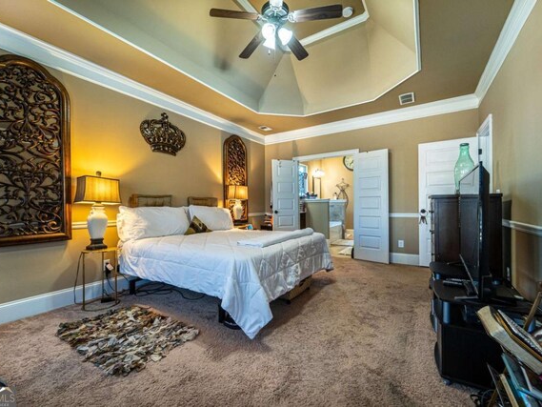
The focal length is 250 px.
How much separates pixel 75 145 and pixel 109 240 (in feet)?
3.85

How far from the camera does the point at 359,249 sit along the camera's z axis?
4744mm

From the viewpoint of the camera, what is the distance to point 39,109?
2396 millimetres

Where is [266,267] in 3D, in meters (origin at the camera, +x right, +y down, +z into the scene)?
(-0.05, 0.55, 2.15)

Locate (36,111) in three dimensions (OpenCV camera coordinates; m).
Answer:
(-2.34, -0.92, 2.38)

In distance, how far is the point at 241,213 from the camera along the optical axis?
4.90 meters

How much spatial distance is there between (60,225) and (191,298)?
5.23ft

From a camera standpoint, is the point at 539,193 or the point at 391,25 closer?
the point at 539,193

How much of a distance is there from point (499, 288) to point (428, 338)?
679 millimetres

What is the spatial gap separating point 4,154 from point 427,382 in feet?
12.3

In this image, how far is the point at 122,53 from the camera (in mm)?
2651

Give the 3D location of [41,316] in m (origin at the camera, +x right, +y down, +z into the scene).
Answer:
(-2.21, 1.09, 2.29)

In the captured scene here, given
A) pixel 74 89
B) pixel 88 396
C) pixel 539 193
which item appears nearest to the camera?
pixel 88 396

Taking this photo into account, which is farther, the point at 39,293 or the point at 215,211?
the point at 215,211

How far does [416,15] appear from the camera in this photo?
7.55ft

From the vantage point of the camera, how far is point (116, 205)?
311 centimetres

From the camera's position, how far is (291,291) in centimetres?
269

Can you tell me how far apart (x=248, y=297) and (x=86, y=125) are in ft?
8.84

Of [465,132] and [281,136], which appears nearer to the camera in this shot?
[465,132]

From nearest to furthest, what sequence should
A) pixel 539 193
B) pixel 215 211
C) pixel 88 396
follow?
pixel 88 396 < pixel 539 193 < pixel 215 211

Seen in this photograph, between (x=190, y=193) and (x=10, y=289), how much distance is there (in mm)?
2418

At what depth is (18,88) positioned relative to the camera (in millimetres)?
2275

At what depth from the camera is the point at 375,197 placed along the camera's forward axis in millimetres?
4560
